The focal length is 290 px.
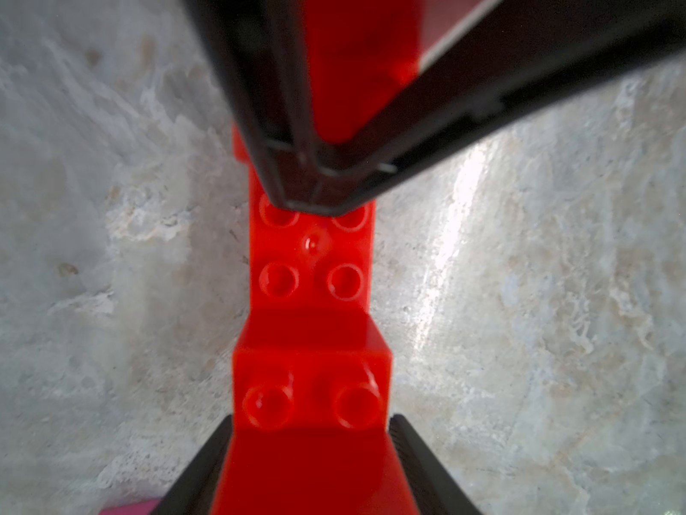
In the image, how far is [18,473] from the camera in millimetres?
111

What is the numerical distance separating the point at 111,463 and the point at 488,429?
17.6cm

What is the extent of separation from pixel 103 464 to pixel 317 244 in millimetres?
142

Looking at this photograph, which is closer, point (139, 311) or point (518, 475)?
point (139, 311)

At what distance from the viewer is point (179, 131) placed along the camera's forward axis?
9.5cm

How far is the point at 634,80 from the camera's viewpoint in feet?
0.389

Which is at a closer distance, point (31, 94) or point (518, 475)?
point (31, 94)

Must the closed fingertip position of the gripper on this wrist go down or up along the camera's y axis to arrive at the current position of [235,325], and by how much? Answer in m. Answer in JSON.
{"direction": "up", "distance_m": 0.026}

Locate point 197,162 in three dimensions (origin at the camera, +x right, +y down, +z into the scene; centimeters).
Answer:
(-5.2, -3.1, 9.8)

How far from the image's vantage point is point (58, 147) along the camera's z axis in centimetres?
8.9

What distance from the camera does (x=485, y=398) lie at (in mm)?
141

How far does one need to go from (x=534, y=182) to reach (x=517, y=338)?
0.064 m

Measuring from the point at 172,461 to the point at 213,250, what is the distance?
9.5 centimetres

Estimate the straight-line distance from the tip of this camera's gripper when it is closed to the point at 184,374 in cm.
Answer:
6.1

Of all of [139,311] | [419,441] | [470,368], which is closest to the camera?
[419,441]

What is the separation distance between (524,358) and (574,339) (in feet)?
0.079

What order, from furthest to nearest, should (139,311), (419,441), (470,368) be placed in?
1. (470,368)
2. (139,311)
3. (419,441)

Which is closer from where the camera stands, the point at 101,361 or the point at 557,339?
the point at 101,361

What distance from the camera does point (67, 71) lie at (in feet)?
0.280

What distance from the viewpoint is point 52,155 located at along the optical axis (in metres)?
0.089

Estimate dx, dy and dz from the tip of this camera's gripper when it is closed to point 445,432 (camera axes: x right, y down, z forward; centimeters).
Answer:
(5.8, 2.7, 4.9)

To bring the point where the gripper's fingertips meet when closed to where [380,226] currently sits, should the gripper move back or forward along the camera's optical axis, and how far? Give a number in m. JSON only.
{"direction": "forward", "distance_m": 0.020}

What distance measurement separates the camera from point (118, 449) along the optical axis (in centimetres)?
11.7

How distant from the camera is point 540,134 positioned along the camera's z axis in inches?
4.60

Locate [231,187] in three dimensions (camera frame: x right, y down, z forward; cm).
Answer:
(-4.1, -2.4, 10.2)

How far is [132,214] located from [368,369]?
0.097m

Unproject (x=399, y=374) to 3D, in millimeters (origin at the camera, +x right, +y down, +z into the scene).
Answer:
(24, 49, 131)
